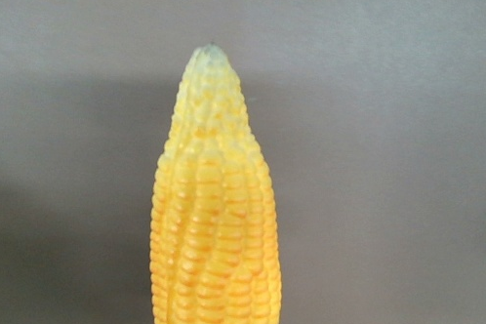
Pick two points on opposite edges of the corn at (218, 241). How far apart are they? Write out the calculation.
Actual span ≈ 4.1 cm
Edge pixels: (150, 246), (276, 238)
Span in pixels = √((276 - 150)² + (246 - 238)²) = 126 px
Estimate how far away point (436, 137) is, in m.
0.289
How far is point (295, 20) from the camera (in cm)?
27.1
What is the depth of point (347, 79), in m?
0.282
